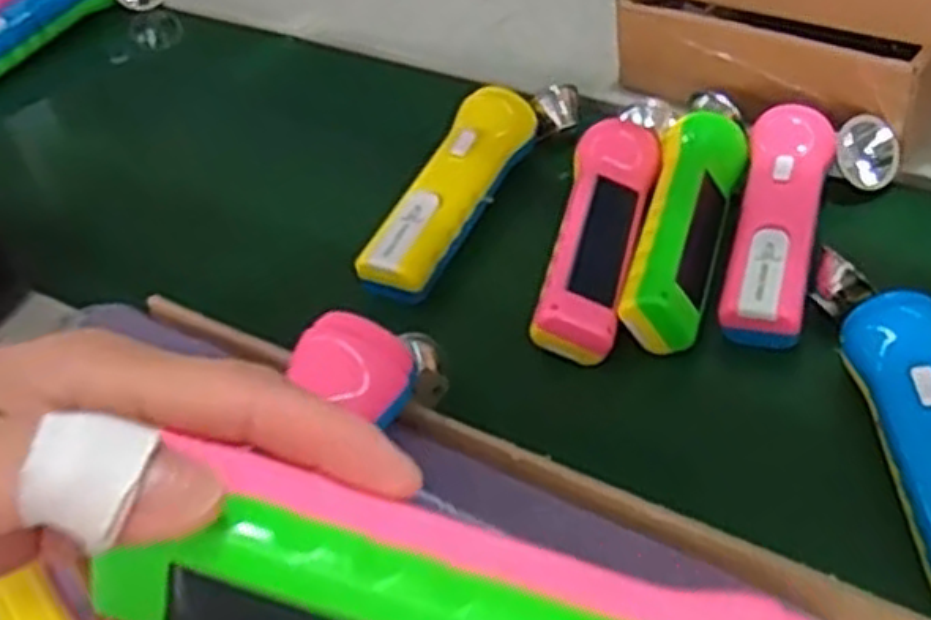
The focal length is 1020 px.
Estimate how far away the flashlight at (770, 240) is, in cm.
57.5
